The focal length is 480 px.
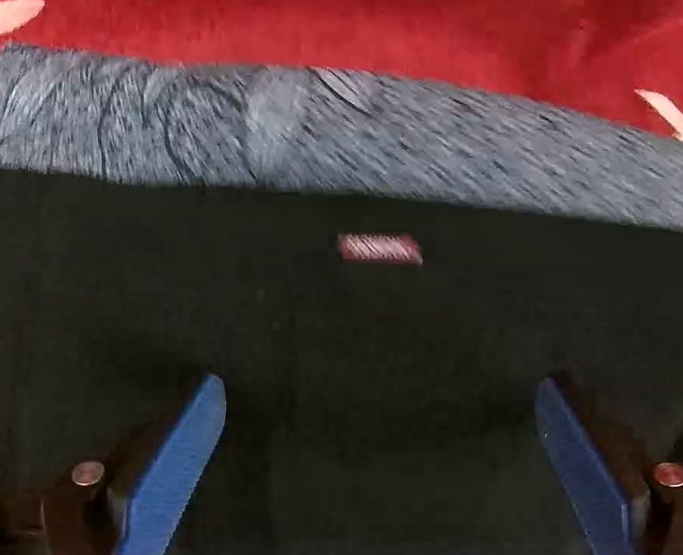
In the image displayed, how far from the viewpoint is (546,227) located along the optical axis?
0.144 metres

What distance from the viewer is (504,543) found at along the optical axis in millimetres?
125

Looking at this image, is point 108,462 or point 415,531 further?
point 415,531

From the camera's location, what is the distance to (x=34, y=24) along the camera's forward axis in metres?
0.169

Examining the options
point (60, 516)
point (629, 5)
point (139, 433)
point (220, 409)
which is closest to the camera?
point (60, 516)

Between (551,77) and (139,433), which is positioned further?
(551,77)

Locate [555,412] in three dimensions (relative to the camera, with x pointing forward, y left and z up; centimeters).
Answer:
(10.1, -5.0, -3.3)

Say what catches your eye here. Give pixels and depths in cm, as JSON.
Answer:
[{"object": "small red label", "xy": [381, 249], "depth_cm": 14.0}, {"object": "black pants", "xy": [344, 340], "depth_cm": 13.4}]

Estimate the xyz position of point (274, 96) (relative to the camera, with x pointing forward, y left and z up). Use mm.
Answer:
(134, 21, 54)

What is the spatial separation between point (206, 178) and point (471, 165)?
0.082 metres

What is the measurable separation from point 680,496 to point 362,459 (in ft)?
0.284

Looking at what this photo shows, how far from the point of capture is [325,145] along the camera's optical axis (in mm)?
137

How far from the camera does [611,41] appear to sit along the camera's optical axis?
0.589 ft

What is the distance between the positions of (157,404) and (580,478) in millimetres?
111

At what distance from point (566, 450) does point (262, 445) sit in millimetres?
81

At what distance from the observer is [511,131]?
13.9 cm

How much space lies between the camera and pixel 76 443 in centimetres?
12.2

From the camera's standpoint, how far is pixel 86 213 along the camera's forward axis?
137mm
